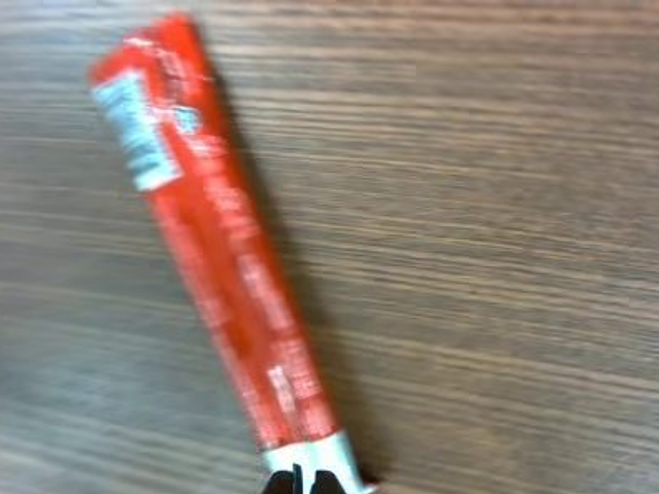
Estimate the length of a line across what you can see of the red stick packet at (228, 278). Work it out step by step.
True span ≈ 13.4 cm
Edges: (133, 33), (303, 469)
Apparent span = √((303 - 133)² + (469 - 33)²) = 468 px
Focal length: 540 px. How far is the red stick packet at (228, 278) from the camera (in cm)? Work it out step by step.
Distance = focal length × true span / apparent span = 540 × 13.4 / 468 = 15.5 cm
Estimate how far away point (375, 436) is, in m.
0.163
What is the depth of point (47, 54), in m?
0.161
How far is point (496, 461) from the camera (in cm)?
15.4
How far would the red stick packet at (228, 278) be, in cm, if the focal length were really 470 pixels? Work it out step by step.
Distance = focal length × true span / apparent span = 470 × 13.4 / 468 = 13.5 cm
